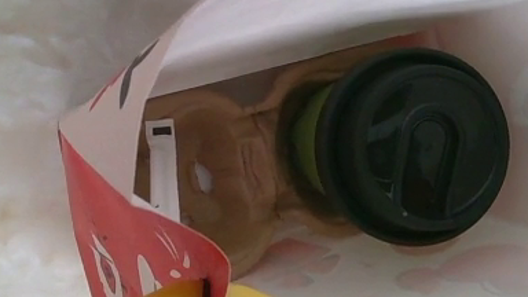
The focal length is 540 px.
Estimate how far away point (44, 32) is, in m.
0.32
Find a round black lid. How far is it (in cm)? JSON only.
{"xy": [411, 143], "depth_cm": 25.1}
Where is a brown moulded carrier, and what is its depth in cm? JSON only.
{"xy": [230, 167], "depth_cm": 31.3}
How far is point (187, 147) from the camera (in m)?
0.31
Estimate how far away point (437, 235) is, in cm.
26.0
